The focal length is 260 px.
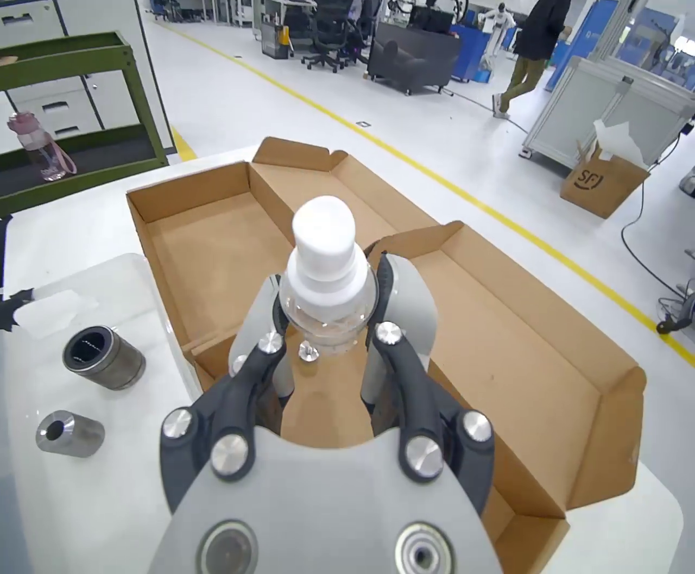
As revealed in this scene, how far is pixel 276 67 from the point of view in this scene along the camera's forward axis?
9.981 feet

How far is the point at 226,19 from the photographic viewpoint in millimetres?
4361

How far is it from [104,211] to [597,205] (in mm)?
2511

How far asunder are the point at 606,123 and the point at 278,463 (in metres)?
2.600

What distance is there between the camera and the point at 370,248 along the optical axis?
331 millimetres

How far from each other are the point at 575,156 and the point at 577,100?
0.384m

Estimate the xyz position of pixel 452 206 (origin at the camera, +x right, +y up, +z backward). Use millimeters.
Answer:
(673, 415, -1558)

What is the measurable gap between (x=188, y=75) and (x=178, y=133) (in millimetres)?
1390

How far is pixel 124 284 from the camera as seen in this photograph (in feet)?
1.011

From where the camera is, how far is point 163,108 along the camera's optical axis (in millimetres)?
1559

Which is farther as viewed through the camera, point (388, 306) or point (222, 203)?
point (222, 203)

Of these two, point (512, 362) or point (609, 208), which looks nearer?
point (512, 362)

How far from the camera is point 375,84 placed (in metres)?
2.949

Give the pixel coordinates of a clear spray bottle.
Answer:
[326, 234]

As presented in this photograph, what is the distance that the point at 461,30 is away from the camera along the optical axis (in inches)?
112.22

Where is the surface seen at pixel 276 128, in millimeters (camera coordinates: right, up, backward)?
(-508, 1147, -2005)

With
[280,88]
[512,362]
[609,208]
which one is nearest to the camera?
[512,362]

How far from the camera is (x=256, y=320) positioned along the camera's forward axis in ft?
0.328
